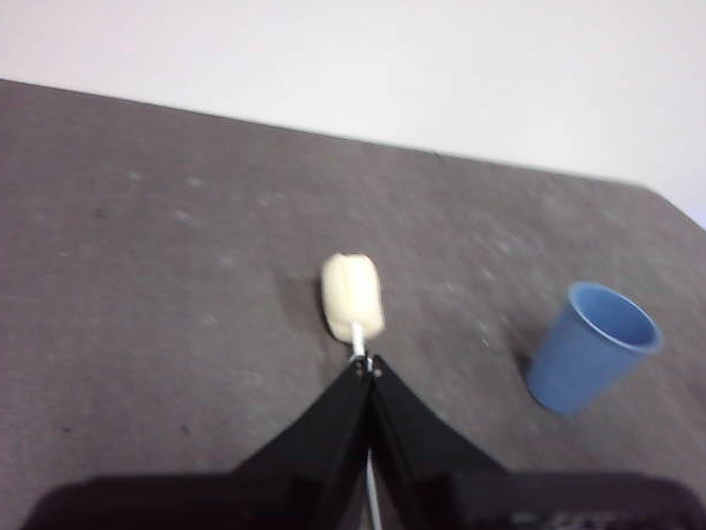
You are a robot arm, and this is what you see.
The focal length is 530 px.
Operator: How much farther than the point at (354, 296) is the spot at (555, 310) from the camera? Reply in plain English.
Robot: Seen from the camera, the spot at (555, 310) lies further off than the point at (354, 296) by about 0.173 m.
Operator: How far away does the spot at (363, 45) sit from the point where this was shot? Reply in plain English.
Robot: The distance from the camera to the spot at (363, 45) comes out to 0.752 m.
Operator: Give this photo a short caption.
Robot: Gripper facing a cream-headed stick and blue cup
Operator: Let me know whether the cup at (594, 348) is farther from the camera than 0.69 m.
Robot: no
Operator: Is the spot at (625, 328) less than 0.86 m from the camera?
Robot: yes
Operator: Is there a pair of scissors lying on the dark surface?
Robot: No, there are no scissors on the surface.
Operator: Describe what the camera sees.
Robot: A dark, speckled surface stretches back to a pale wall. A cream-coloured, rounded object on a thin white stick lies near the middle, and a blue cup is on the right. Black gripper fingers come in from the bottom edge.
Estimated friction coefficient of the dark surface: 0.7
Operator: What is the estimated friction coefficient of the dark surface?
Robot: 0.7
